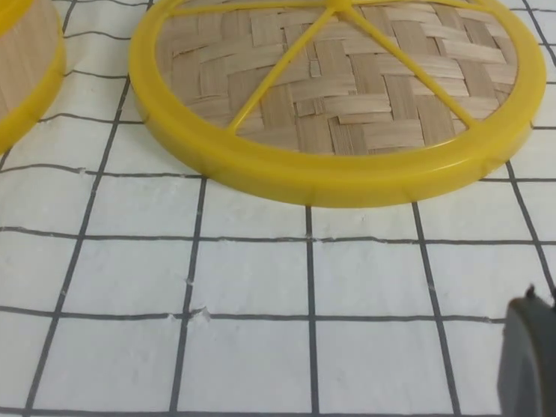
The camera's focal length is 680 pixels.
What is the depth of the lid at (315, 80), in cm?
35.0
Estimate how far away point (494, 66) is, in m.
0.350
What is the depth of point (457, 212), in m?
0.308
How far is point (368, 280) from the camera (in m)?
0.282
